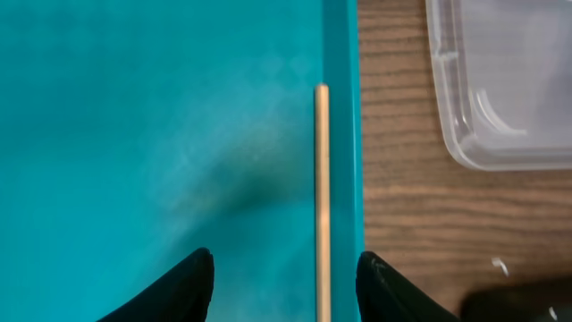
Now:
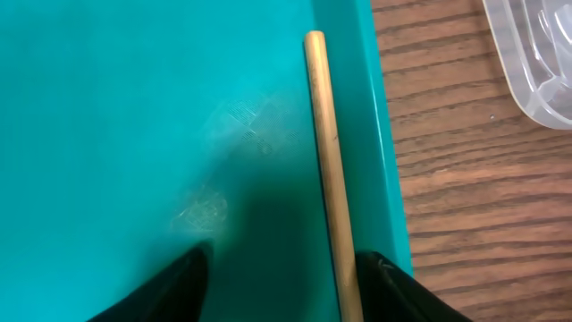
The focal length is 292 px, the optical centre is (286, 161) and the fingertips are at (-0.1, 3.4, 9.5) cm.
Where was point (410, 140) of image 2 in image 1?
[377, 164]
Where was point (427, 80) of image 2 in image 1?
[393, 125]
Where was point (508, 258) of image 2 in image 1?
[431, 248]
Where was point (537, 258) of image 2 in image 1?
[449, 250]
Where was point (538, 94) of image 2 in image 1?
[458, 145]
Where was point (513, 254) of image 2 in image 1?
[434, 246]
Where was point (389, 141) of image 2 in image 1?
[360, 160]
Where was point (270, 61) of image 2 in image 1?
[290, 98]
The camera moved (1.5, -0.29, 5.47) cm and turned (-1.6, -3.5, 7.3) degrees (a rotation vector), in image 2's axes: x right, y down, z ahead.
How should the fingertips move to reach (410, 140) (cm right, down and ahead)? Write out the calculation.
In image 1: (377, 164)
Lens distortion: small
With the camera's turn undone = (377, 164) rotated by (1.6, 3.5, -7.3) degrees = (396, 143)
Shift in x = 396 - 410 = -14 px
Pixels from centre = 396 - 286 = 110 px
Depth = (focal length · move right - pixels from centre · move ahead) / shift = (292 · 1.5 - 110 · 5.47) / (-14) = (438 - 601.7) / (-14) = -163.7 / (-14) = 11.7 cm
Right of the camera = (x - centre x) · depth / focal length = (410 - 286) · 11.7 / 292 = 5.0 cm
Down from the camera = (y - centre y) · depth / focal length = (140 - 161) · 11.7 / 292 = -0.8 cm
Offset = (right, down, depth) - fingertips = (5.0, -0.8, 11.7) - (-0.1, 3.4, 9.5) = (5.1, -4.2, 2.2) cm
Between the fingers? no
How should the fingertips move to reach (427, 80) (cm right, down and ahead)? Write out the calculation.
In image 1: (393, 125)
Lens distortion: small
With the camera's turn undone = (393, 125) rotated by (1.6, 3.5, -7.3) degrees = (408, 101)
Shift in y = 101 - 80 = 21 px
Pixels from centre = 101 - 161 = -60 px
Depth = (focal length · move down - pixels from centre · move ahead) / shift = (292 · (-0.29) - (-60) · 5.47) / 21 = (-84.68 - (-328.2)) / 21 = 243.52 / 21 = 11.6 cm
Right of the camera = (x - centre x) · depth / focal length = (427 - 286) · 11.6 / 292 = 5.6 cm
Down from the camera = (y - centre y) · depth / focal length = (80 - 161) · 11.6 / 292 = -3.2 cm
Offset = (right, down, depth) - fingertips = (5.6, -3.2, 11.6) - (-0.1, 3.4, 9.5) = (5.7, -6.6, 2.1) cm
Between the fingers? no
